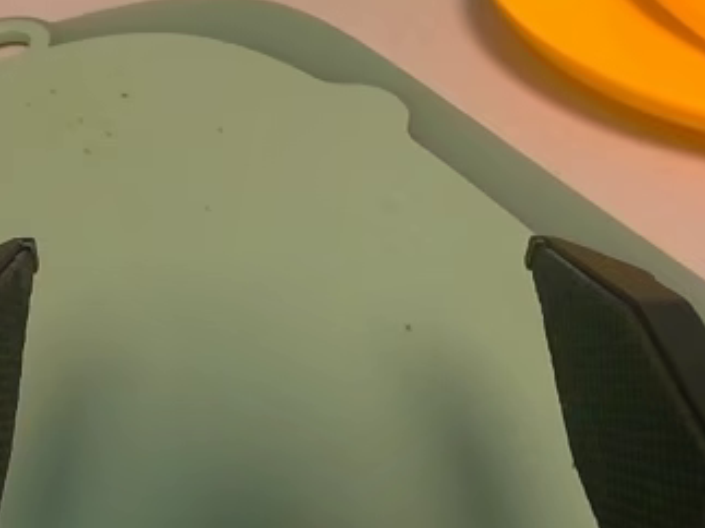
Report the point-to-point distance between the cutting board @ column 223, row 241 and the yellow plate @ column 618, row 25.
6.5 inches
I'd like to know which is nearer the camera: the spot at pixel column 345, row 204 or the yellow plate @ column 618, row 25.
the spot at pixel column 345, row 204
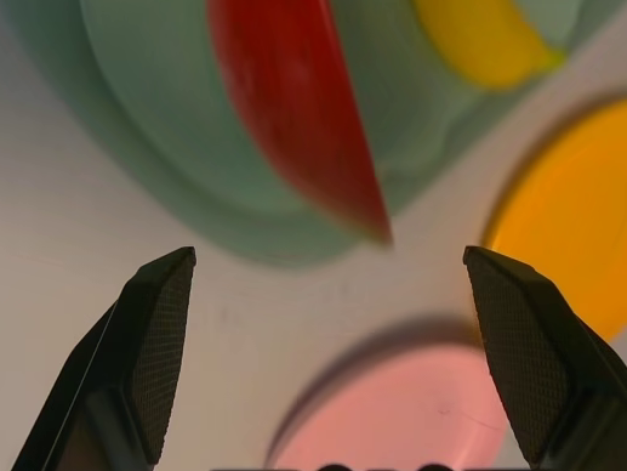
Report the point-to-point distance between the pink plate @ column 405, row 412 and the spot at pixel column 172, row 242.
8.0 inches
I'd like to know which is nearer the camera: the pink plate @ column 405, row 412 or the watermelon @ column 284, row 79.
the watermelon
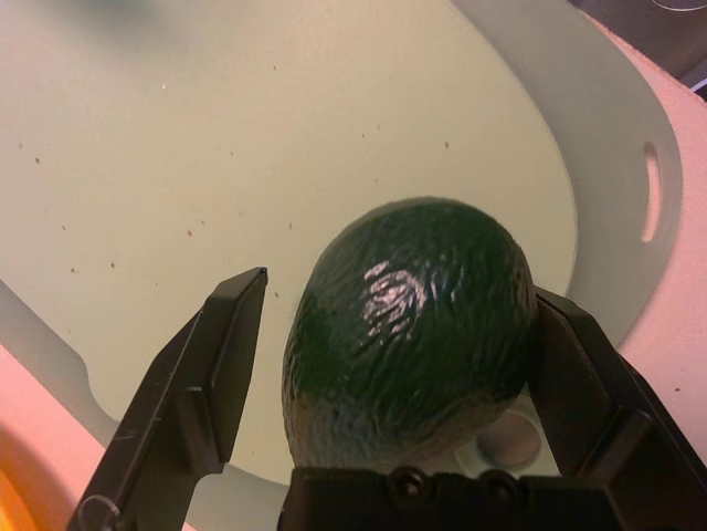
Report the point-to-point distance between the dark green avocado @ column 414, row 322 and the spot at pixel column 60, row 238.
6.3 inches
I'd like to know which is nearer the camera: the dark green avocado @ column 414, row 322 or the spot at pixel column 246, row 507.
the dark green avocado @ column 414, row 322
